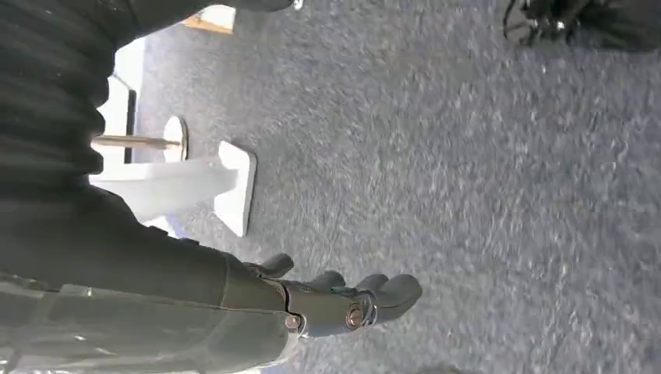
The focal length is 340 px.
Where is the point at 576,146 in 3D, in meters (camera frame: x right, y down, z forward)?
(0.315, -0.056, 0.429)

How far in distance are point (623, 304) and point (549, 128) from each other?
234 millimetres

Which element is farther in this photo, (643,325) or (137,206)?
(137,206)

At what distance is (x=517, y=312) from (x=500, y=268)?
0.221ft

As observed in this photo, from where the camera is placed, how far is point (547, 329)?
18.45 inches

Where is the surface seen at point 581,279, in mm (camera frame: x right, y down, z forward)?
(325, 117, 434)

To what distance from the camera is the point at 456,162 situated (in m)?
0.56

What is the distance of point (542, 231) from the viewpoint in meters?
0.47

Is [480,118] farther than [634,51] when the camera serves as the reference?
Yes

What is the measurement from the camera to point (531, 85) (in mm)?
463

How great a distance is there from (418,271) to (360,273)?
0.523ft

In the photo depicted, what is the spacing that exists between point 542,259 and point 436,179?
7.97 inches

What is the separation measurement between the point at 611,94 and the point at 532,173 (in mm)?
127

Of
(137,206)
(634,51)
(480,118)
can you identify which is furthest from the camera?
(137,206)

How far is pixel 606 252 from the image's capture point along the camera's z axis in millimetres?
412

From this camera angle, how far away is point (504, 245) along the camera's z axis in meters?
0.51

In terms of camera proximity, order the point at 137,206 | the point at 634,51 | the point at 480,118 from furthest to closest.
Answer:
the point at 137,206 → the point at 480,118 → the point at 634,51

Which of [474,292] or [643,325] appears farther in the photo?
[474,292]

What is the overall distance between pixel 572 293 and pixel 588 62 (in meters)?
0.30

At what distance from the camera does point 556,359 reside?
463 millimetres

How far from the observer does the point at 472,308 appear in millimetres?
553

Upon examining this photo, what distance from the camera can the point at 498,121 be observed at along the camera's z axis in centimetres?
50.1

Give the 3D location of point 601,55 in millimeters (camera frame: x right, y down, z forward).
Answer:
(327, -162, 403)
